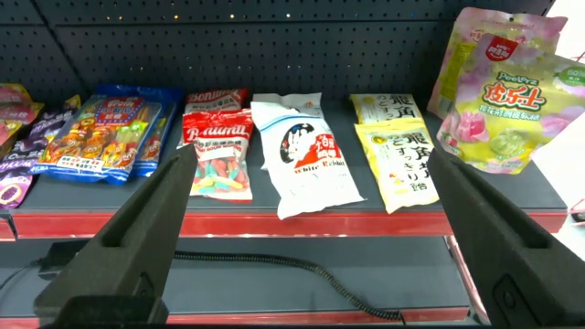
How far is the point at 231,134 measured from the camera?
505 millimetres

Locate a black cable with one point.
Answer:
(302,263)

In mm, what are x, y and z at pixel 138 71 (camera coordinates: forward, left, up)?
(575, 299, 191)

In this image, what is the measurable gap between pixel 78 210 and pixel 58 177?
0.270ft

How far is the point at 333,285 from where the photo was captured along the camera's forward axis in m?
0.731

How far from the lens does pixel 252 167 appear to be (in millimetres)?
498

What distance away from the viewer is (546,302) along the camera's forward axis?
6.7 centimetres

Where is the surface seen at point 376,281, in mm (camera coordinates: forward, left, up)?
(740, -206, -278)

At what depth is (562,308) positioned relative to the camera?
6.4 cm

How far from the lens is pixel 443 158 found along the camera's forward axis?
0.377 ft

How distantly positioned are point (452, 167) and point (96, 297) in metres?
0.114

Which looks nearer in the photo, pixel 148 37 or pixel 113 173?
pixel 113 173

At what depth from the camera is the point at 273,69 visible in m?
0.577

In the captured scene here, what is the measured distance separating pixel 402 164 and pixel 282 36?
0.304m

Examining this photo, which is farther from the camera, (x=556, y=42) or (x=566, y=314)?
(x=556, y=42)

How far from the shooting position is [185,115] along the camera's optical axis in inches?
20.82

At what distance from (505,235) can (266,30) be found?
0.521m

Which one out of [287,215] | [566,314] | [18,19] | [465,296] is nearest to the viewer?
[566,314]
